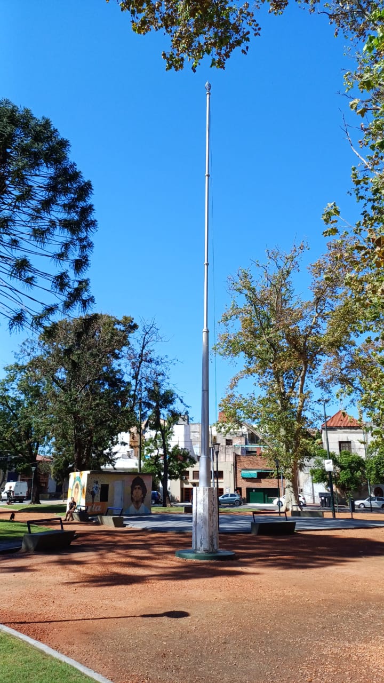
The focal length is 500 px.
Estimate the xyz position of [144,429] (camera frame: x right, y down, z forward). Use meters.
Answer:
(-3.93, 7.36, 41.75)

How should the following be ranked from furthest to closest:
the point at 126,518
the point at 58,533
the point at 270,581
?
the point at 126,518, the point at 58,533, the point at 270,581

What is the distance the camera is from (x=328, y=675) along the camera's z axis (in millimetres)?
4820

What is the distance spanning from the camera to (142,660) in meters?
5.21

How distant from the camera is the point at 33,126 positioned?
17.0 meters

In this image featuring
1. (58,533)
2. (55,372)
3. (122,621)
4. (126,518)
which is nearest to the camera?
(122,621)

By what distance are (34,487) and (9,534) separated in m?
35.3

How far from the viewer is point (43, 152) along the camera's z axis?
16969 millimetres

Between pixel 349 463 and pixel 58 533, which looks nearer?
pixel 58 533

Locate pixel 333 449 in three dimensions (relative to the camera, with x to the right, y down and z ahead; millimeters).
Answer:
(15886, 12116, 56188)

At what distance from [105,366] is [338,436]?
33528 millimetres

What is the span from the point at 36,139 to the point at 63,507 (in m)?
30.5

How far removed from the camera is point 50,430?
31.5m

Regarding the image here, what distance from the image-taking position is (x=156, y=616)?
6.98 metres

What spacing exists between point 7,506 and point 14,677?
42.2 m

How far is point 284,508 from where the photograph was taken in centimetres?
3628

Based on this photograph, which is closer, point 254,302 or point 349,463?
point 254,302

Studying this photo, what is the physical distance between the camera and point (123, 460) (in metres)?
63.0

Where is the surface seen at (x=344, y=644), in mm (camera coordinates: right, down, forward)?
(1737, 3460, 5715)

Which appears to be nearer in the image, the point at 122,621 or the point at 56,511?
the point at 122,621

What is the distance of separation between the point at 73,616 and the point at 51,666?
7.68ft

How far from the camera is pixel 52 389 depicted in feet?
102

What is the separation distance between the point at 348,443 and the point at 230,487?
16931 mm
